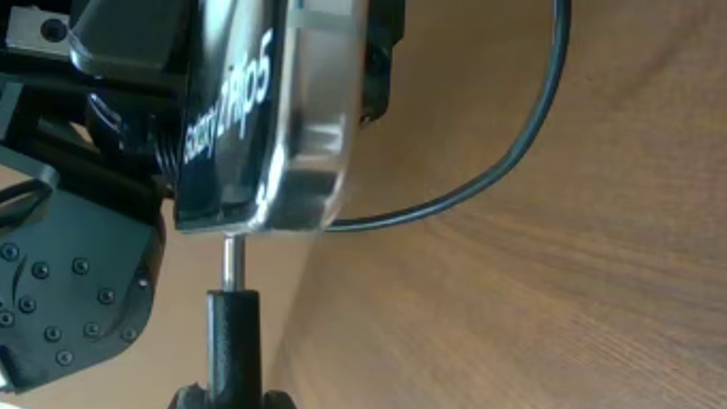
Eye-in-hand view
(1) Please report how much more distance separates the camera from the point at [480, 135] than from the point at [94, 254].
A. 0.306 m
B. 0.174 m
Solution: A
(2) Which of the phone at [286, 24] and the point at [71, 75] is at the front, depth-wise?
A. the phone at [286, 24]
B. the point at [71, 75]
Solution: A
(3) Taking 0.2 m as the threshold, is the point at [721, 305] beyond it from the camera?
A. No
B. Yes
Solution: B
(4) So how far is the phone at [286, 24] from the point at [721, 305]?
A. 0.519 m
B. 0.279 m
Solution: B
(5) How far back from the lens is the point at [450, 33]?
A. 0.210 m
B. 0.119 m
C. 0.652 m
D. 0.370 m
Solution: C
